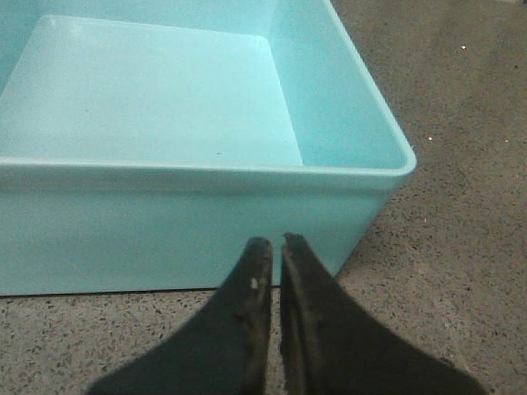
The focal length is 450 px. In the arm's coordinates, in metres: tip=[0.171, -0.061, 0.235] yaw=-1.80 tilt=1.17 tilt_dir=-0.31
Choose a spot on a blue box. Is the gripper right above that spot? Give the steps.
Blue box: pixel (180, 109)
Where the gripper would land: below the picture
Error right in the picture ~ -0.047 m
Error up in the picture ~ 0.223 m
Picture right, in the arm's axes = (cos(yaw), sin(yaw)) = (cos(-1.80), sin(-1.80)) = (-0.227, -0.974)
Picture up, in the arm's axes = (-sin(yaw), cos(yaw)) = (0.974, -0.227)
Move = error right * picture right + error up * picture up = -0.047 * (-0.227, -0.974) + 0.223 * (0.974, -0.227) = (0.228, -0.005) m
Target = tip + move = (0.171, -0.061) + (0.228, -0.005) = (0.399, -0.066) m
Distance to move = sqrt(0.228**2 + (-0.005)**2) = 0.228 m
Lined up (within 0.02 m)? 0.228 >= 0.02, so no
